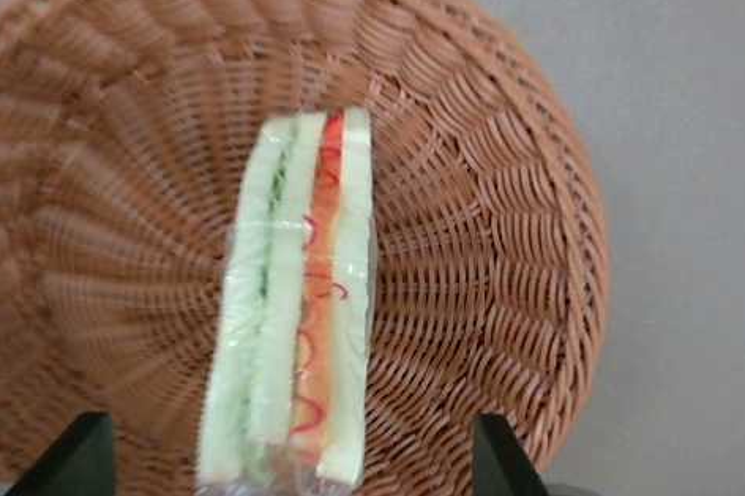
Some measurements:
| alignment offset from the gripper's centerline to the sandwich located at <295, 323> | 0.3 centimetres left, 1.6 centimetres up |
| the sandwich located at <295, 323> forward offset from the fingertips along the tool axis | 3.8 centimetres |
